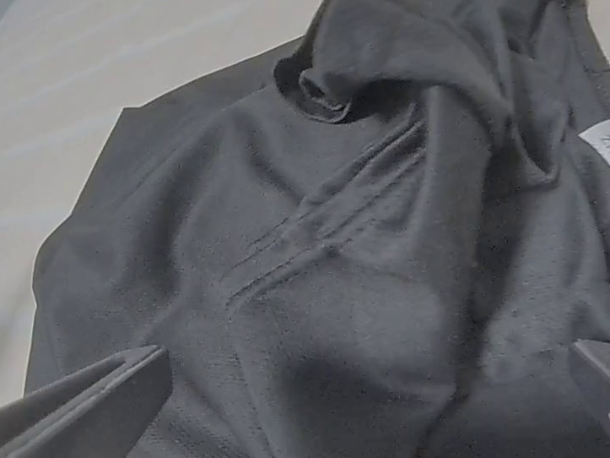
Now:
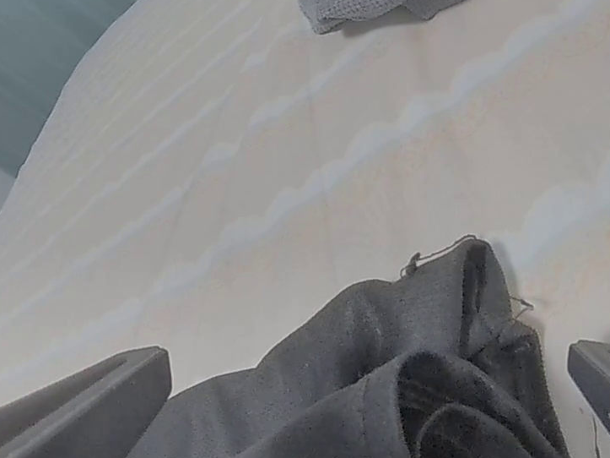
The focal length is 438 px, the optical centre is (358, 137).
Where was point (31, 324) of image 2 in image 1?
[87, 47]
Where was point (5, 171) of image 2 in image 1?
out of view
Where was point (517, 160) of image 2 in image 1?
out of view
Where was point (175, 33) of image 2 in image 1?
out of view
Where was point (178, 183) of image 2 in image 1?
out of view
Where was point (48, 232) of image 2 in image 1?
out of view
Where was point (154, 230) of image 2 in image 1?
out of view
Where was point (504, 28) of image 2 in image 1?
out of view
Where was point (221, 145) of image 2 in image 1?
out of view
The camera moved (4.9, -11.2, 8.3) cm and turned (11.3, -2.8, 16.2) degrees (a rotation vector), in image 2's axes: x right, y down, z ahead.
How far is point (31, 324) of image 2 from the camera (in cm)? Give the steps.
Same point in image 1: (87, 47)
Lens distortion: too large to triangulate
Depth by eye ≈ 34.2 cm
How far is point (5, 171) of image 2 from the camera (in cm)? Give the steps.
Same point in image 1: out of view, so can't triangulate
Depth by eye ≈ 198.9 cm
